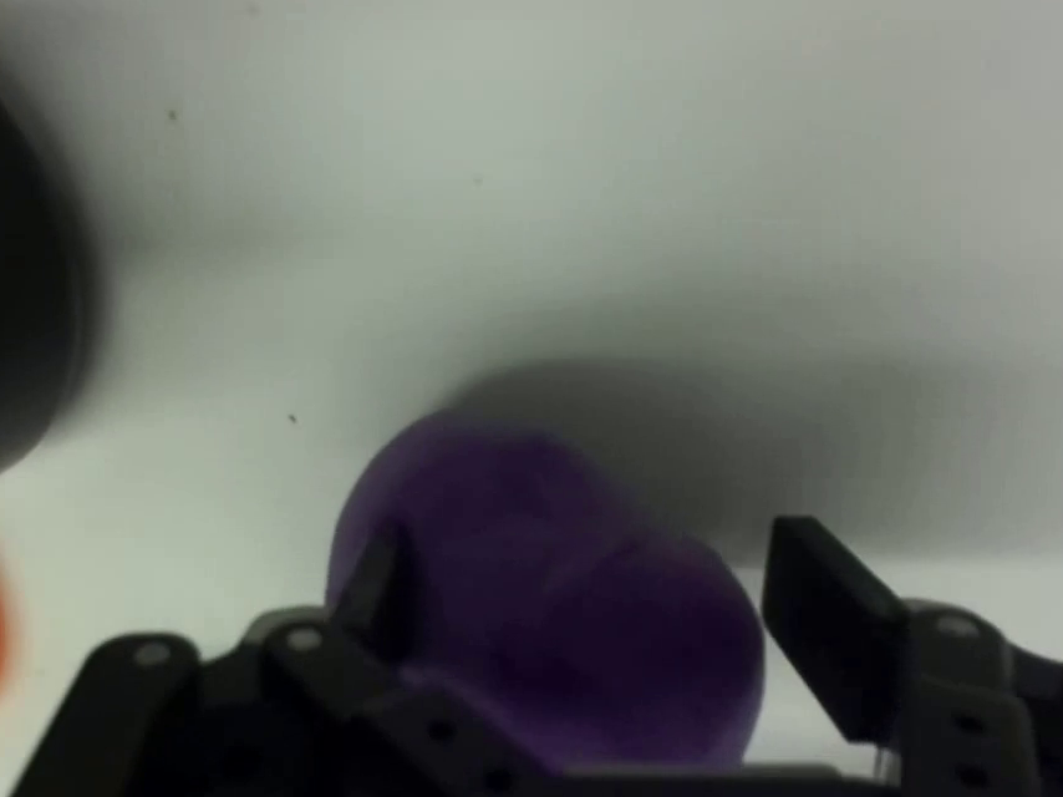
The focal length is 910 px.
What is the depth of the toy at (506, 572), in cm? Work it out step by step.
True span: about 7.9 cm
Edge pixels: (360, 479), (754, 730)
Span in the image = sqrt((754 - 360)^2 + (730 - 479)^2) = 467 px
Distance from the camera = focal length * true span / span in the image = 910 * 7.9 / 467 = 15.4 cm
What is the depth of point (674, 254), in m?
0.16
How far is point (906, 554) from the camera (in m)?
0.17
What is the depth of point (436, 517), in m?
0.15
